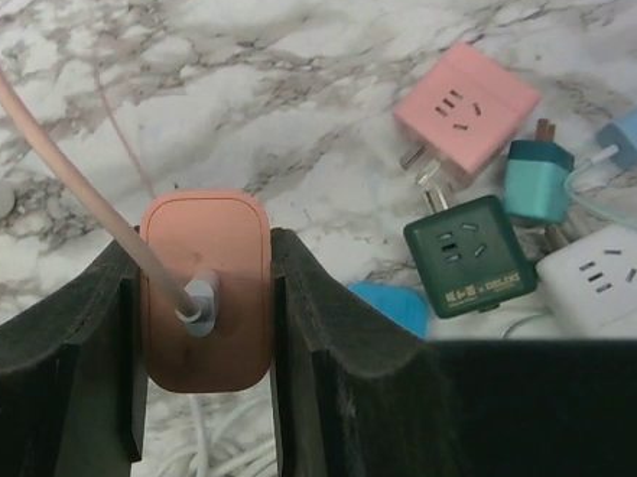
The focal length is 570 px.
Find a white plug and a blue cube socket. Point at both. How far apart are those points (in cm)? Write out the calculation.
White plug: at (613, 284), depth ≈ 28.6 cm
Blue cube socket: at (539, 165), depth ≈ 32.3 cm
Difference across the image ≈ 6.3 cm
Depth difference = 32.3 - 28.6 = 3.7 cm
Total distance = √(difference across the image² + depth difference²) = √(6.3² + 3.7²) = 7.3 cm
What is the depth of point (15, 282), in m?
0.478
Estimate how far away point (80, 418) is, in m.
0.076
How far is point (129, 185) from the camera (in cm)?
45.8
